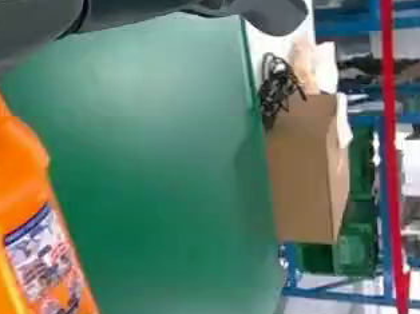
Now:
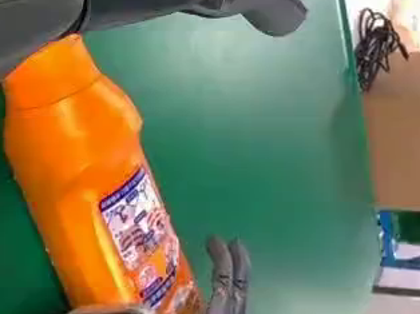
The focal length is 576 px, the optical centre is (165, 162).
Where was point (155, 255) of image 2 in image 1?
[58, 288]
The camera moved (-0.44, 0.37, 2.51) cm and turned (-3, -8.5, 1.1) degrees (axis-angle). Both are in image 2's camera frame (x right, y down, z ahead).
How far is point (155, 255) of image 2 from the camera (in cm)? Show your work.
Match in image 1: (58, 288)
Lens distortion: small
With the camera's turn undone = (58, 288) rotated by (3, 8.5, -1.1) degrees = (147, 256)
Disparity in x = 147 - 155 = -8 px, too small to triangulate
Depth by eye ≈ 36.6 cm
